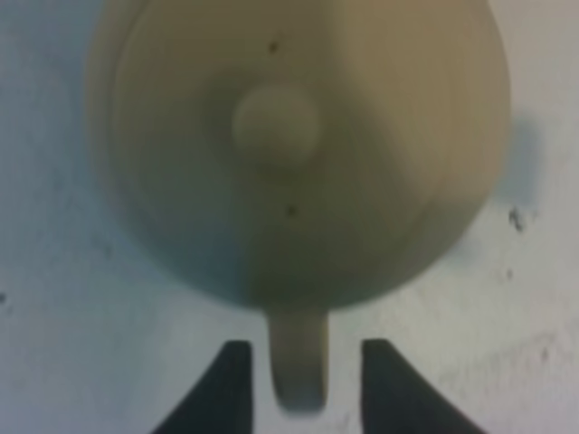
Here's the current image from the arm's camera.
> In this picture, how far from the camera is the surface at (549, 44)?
15.6 centimetres
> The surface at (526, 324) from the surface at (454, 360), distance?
2.5 centimetres
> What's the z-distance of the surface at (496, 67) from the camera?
15.2 centimetres
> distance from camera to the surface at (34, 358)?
18.7 centimetres
